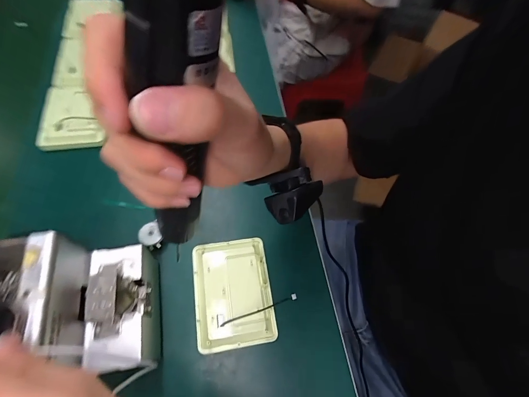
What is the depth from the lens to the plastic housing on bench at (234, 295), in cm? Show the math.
Edge pixels: (221, 242), (239, 348)
Real size parallel to the image plane ≈ 14.3 cm
Size in pixels = √((239 - 221)² + (348 - 242)²) = 108 px
Focal length ≈ 280 px
Depth = focal length · real size / size in pixels = 280 · 14.3 / 108 = 37.1 cm
